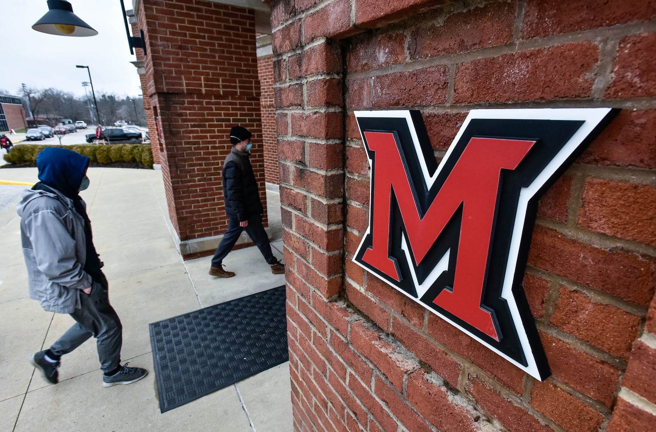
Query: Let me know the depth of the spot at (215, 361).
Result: The depth is 2.99 m.
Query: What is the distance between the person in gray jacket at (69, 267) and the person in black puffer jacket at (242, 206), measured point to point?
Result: Roughly 1.84 m.
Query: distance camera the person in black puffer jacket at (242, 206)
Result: Somewhere near 4.05 m.
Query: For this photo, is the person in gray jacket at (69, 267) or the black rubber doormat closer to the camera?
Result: Closer: the person in gray jacket
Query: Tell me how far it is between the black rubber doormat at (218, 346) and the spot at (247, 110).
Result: That's roughly 2.87 m.
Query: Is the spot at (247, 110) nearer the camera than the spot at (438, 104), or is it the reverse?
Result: The spot at (438, 104) is nearer the lens.
